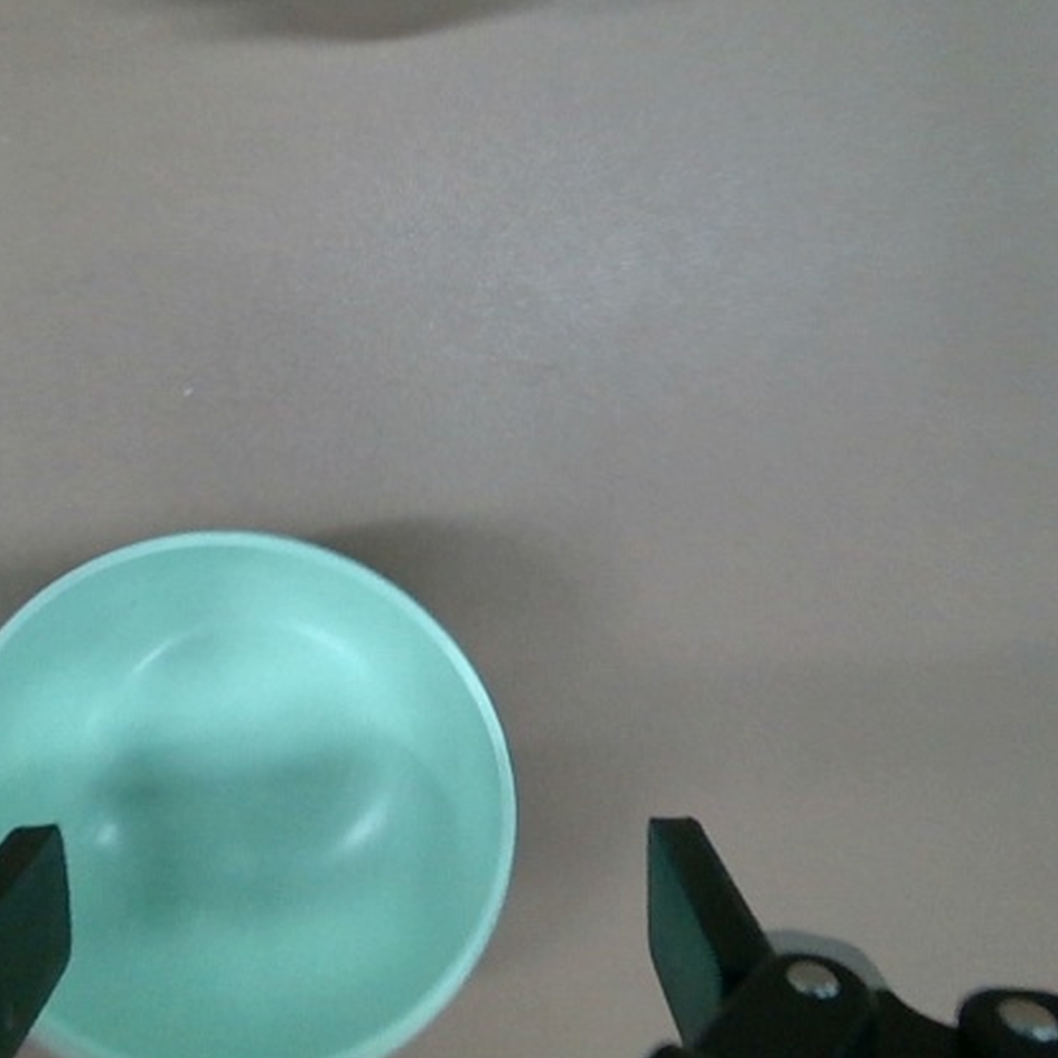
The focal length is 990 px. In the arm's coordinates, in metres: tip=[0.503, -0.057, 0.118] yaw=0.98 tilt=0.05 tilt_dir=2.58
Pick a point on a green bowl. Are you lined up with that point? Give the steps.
Green bowl: pixel (219, 797)
Spot straight below the gripper: (380, 682)
Error right in the picture: about -0.045 m
Error up in the picture: about -0.032 m
Picture right, in the arm's axes = (cos(yaw), sin(yaw)) = (cos(0.98), sin(0.98)) = (0.557, 0.830)
Picture up, in the arm's axes = (-sin(yaw), cos(yaw)) = (-0.830, 0.557)
Move = error right * picture right + error up * picture up = -0.045 * (0.557, 0.830) + (-0.032) * (-0.830, 0.557) = (0.001, -0.055) m
Goal = tip + move = (0.503, -0.057) + (0.001, -0.055) = (0.504, -0.112) m
Length of the move = sqrt(0.001^2 + (-0.055)^2) = 0.055 m
Lined up (within 0.02 m)? 0.055 >= 0.02, so no
